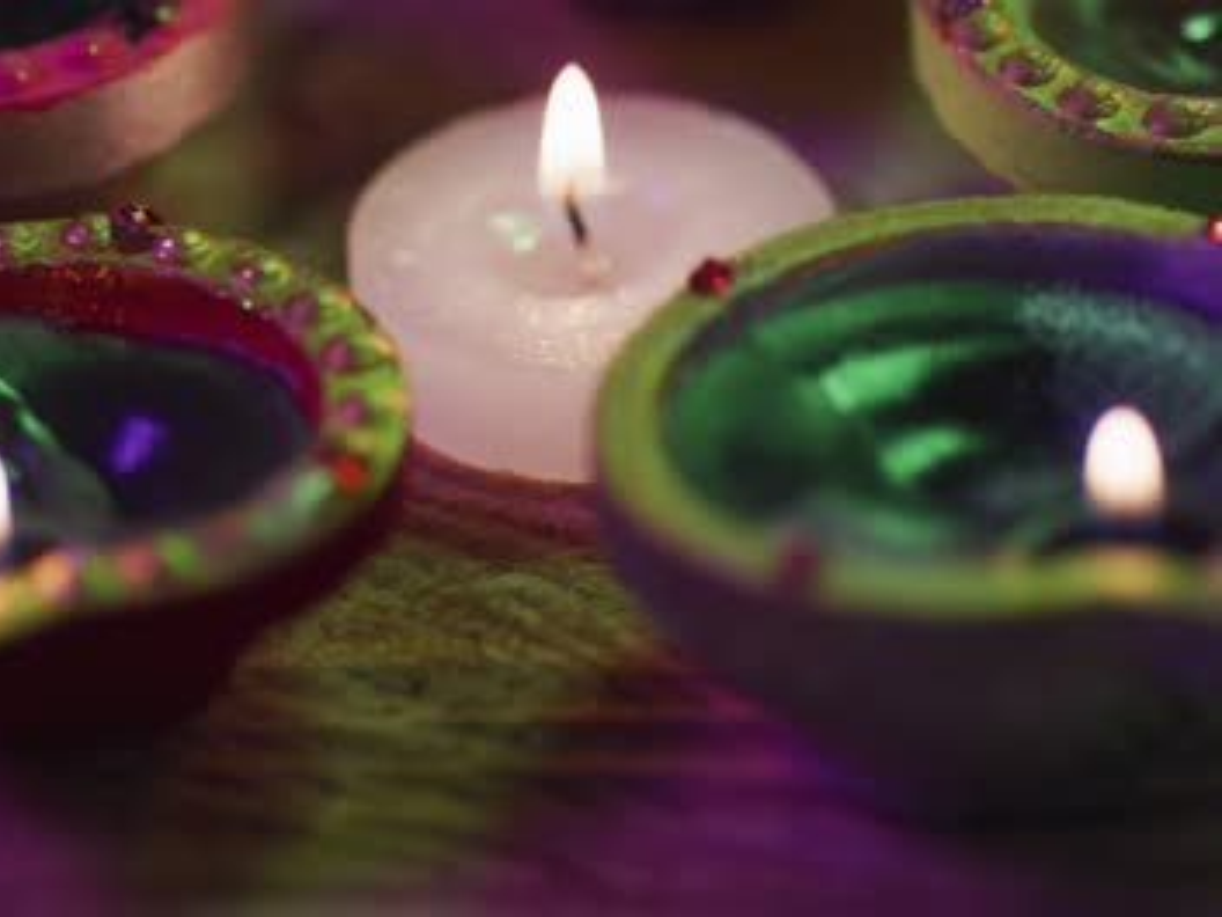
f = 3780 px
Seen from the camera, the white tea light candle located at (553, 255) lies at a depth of 12.2 inches.
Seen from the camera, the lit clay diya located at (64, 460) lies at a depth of 11.0 inches.
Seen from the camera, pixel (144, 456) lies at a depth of 11.0 inches.
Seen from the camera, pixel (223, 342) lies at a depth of 11.0 inches.
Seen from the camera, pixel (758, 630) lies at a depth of 9.6 inches.
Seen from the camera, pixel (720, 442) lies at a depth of 10.4 inches.
